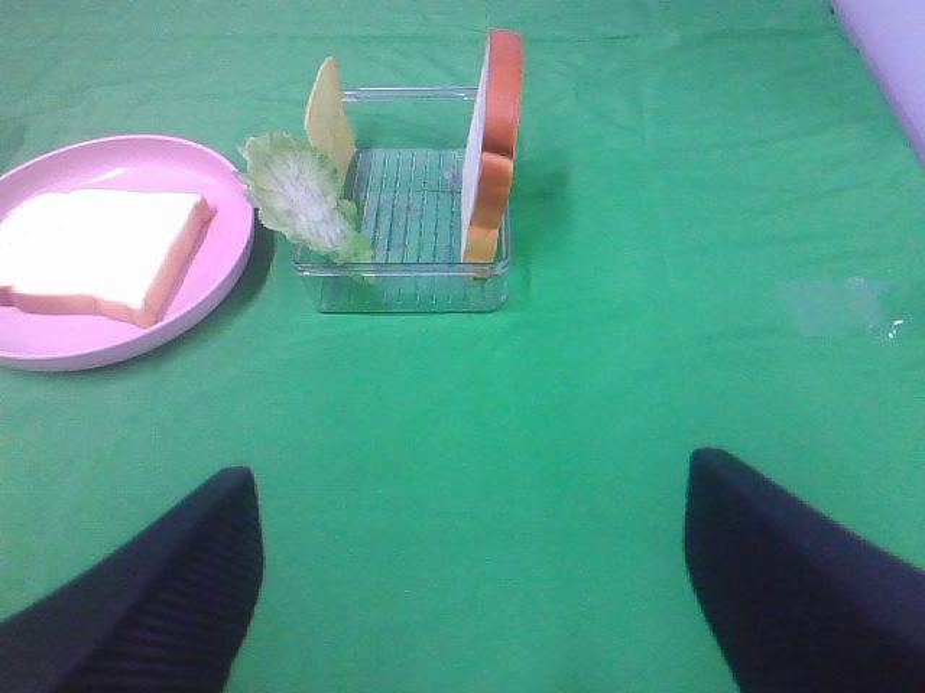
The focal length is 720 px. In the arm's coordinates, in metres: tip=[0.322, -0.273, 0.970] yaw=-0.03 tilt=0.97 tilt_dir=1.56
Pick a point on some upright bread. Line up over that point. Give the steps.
Upright bread: pixel (492, 158)
Spot straight below the gripper: below the image
Offset right in the image ~ 0.017 m
Offset up in the image ~ 0.264 m
Image right, in the arm's axes = (cos(yaw), sin(yaw)) = (cos(-0.03), sin(-0.03)) = (1.000, -0.030)
Image up, in the arm's axes = (-sin(yaw), cos(yaw)) = (0.030, 1.000)
Move = offset right * image right + offset up * image up = 0.017 * (1.000, -0.030) + 0.264 * (0.030, 1.000) = (0.025, 0.263) m
Target = tip + move = (0.322, -0.273) + (0.025, 0.263) = (0.347, -0.010) m
Length of the move = sqrt(0.025**2 + 0.263**2) = 0.264 m
Lined up to begin with (within 0.02 m)? 0.264 >= 0.02, so no
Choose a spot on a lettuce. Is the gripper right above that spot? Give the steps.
Lettuce: pixel (301, 197)
Spot straight below the gripper: below the image
Offset right in the image ~ -0.099 m
Offset up in the image ~ 0.275 m
Image right, in the arm's axes = (cos(yaw), sin(yaw)) = (cos(-0.03), sin(-0.03)) = (1.000, -0.030)
Image up, in the arm's axes = (-sin(yaw), cos(yaw)) = (0.030, 1.000)
Move = offset right * image right + offset up * image up = -0.099 * (1.000, -0.030) + 0.275 * (0.030, 1.000) = (-0.091, 0.278) m
Target = tip + move = (0.322, -0.273) + (-0.091, 0.278) = (0.231, 0.005) m
Length of the move = sqrt((-0.091)**2 + 0.278**2) = 0.293 m
Lined up (within 0.02 m)? 0.293 >= 0.02, so no
